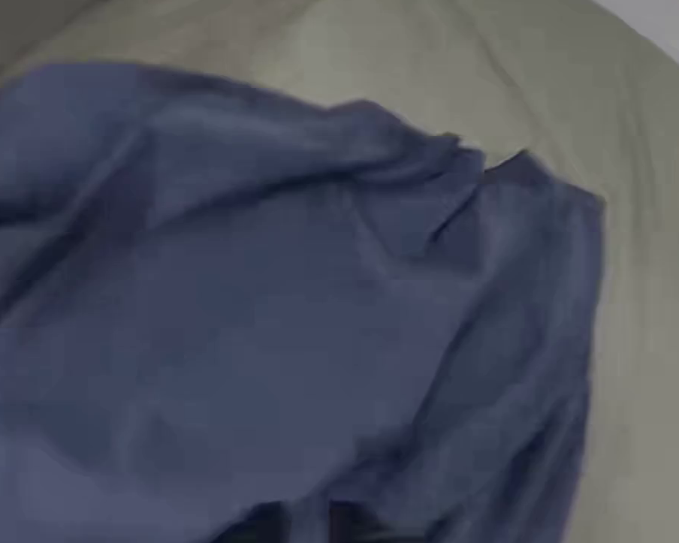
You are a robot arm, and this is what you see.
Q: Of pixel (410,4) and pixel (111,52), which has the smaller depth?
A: pixel (111,52)
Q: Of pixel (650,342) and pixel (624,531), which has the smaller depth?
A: pixel (624,531)
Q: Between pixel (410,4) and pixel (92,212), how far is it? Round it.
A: approx. 38 cm
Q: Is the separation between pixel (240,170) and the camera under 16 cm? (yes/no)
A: no
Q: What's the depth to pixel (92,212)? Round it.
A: approx. 20 cm
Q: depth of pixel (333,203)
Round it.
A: approx. 23 cm
